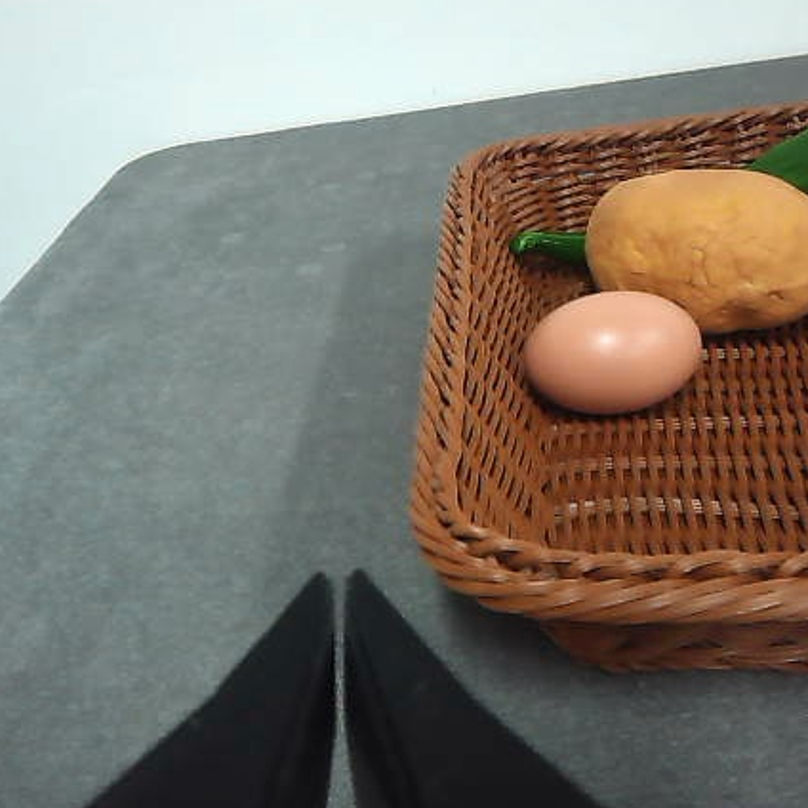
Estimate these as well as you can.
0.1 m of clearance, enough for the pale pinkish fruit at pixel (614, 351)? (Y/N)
Y
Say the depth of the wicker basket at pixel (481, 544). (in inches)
approx. 8.1 in
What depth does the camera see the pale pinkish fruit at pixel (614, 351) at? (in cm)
approx. 29.2 cm
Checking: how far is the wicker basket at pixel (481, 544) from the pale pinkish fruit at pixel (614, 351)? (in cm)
approx. 11.7 cm
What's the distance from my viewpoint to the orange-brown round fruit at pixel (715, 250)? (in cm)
approx. 30.8 cm
